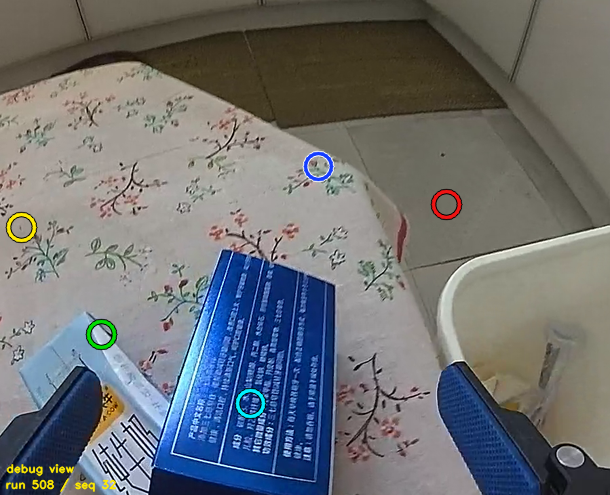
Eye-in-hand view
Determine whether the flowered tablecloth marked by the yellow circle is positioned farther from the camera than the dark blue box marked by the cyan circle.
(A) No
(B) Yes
(B)
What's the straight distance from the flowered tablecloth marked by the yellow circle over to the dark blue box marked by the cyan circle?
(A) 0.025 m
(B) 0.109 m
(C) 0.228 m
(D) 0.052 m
(C)
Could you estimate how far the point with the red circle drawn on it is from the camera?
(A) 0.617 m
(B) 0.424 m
(A)
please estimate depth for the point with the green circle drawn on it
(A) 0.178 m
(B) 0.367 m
(A)
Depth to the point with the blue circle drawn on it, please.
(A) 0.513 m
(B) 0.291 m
(B)
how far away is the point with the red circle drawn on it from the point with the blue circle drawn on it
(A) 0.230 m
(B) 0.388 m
(B)
